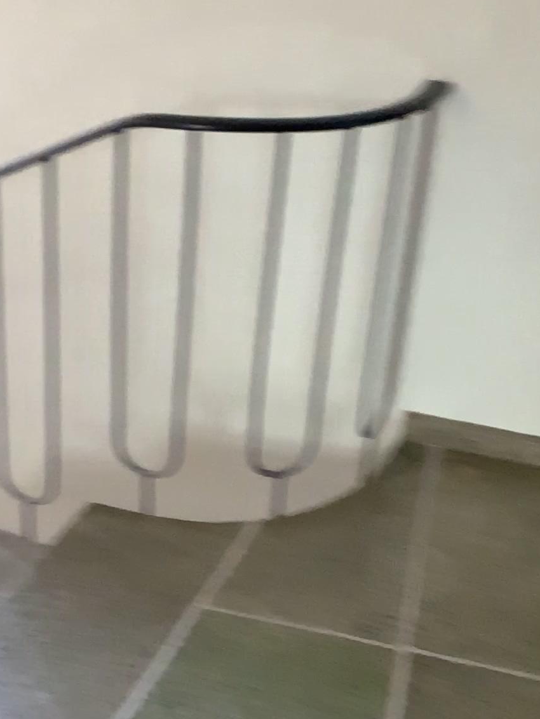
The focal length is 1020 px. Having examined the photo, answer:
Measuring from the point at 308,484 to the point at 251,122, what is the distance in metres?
1.02

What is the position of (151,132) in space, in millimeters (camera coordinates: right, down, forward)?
(-256, -490, 2179)

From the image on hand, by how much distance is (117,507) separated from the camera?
2.50m

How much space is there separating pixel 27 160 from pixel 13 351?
83 cm

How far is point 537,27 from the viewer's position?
2.05 metres

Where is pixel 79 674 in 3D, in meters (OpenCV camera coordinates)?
(-0.34, 0.57, 1.91)

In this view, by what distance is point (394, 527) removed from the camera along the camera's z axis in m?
2.30

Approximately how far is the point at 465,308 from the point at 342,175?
0.44 meters

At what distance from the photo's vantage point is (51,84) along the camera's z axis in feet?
7.82

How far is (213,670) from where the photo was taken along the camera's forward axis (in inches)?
76.3

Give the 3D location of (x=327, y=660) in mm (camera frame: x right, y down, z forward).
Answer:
(110, 567, 1983)

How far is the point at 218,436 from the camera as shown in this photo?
2757 millimetres

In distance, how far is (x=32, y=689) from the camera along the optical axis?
1.88m

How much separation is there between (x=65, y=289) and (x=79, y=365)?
244 millimetres

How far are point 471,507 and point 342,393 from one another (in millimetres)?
435

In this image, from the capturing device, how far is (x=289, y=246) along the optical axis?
7.98 ft

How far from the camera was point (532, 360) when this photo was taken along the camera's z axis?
7.97 ft
